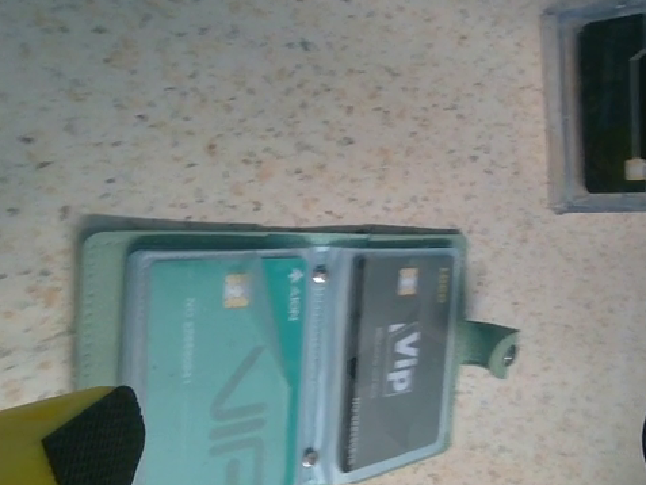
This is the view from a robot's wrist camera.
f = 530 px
Sorting the teal card at x=209, y=373 and the dark VIP card at x=390, y=367 by pixel x in descending order, which comes first, the dark VIP card at x=390, y=367 or the teal card at x=209, y=373?
(a) the teal card (b) the dark VIP card
b

If you packed items into a bag while scanning the picture left to right, would the dark VIP card at x=390, y=367 go in after the teal card at x=209, y=373?
(a) yes (b) no
a

Hit the card holder at x=103, y=305 from its right side, as seen in the image: would it move toward the picture's middle?
(a) no (b) yes
a

